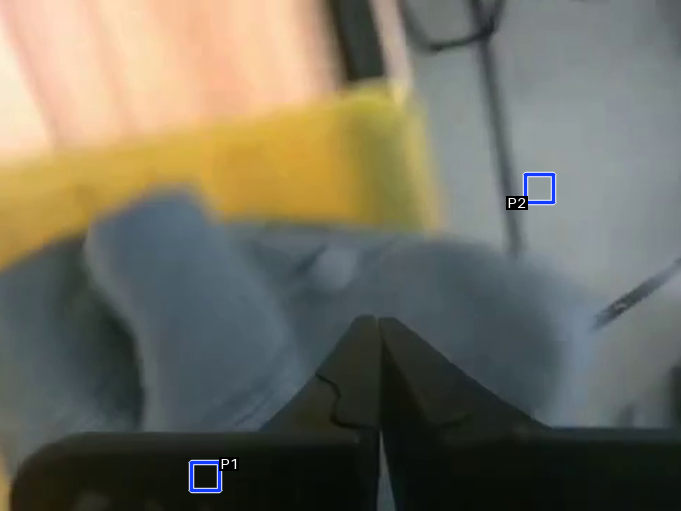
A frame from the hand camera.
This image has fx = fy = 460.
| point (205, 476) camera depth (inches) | 1.4 |
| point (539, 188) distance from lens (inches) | 65.0 |
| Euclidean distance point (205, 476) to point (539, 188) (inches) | 70.5 |
